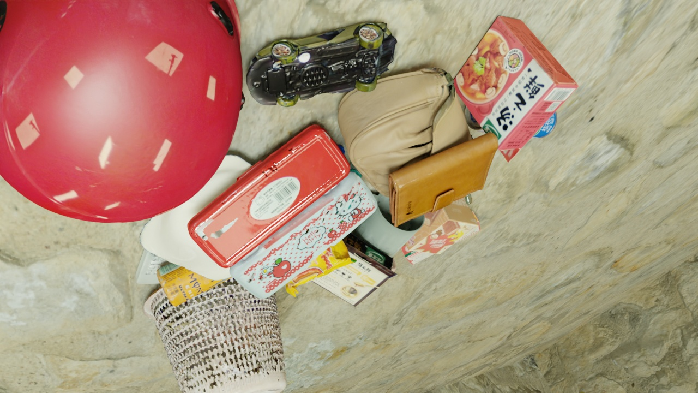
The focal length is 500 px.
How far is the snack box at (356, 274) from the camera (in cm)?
78.2
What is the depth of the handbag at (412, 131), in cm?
61.7
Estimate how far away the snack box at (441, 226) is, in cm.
85.1
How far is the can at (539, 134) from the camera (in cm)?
69.0
